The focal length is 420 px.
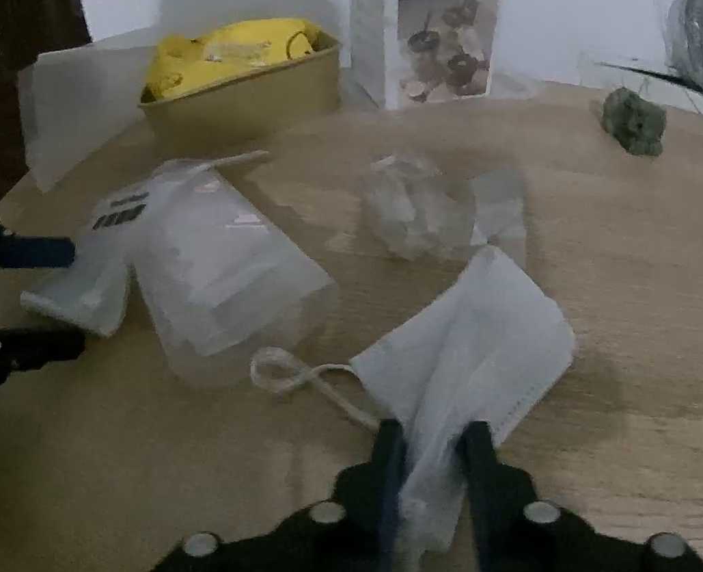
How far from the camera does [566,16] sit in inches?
18.04

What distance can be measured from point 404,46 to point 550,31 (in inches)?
15.57

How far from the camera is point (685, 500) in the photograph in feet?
0.296

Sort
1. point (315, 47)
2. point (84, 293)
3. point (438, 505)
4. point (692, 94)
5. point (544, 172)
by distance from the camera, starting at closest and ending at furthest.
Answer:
point (438, 505) → point (84, 293) → point (544, 172) → point (315, 47) → point (692, 94)

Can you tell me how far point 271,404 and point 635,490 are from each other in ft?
0.425

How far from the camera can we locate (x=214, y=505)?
12.2 centimetres

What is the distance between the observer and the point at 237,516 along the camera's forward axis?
11.9 cm

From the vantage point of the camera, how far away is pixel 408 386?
12.7 cm

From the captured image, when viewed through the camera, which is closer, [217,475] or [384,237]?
[217,475]

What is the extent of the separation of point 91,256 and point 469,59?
0.282 meters

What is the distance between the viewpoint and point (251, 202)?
239 millimetres

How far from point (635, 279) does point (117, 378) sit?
24.0cm

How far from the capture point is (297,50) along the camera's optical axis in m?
0.288

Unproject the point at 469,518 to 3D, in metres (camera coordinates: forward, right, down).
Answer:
(0.107, 0.033, 0.069)

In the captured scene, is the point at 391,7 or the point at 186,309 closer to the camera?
the point at 186,309

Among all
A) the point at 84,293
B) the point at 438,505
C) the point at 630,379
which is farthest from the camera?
the point at 84,293

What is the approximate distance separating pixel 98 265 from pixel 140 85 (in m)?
0.260

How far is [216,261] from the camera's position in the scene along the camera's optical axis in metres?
0.159

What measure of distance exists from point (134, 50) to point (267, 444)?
13.18 inches

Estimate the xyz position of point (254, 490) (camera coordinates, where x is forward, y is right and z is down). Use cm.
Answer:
(12.4, -3.5, 6.6)

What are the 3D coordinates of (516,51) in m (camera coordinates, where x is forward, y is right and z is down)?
(0.521, 0.226, -0.358)

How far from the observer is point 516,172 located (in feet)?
0.739

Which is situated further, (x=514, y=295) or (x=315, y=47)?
(x=315, y=47)
